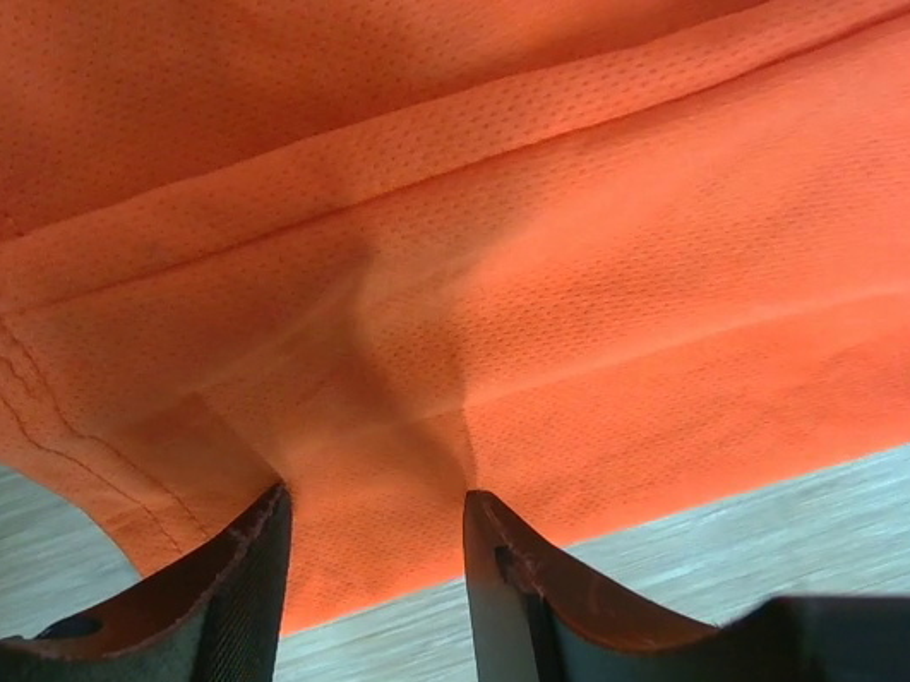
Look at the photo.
Relative to the gripper, the pinched orange cloth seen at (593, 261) is on the right.
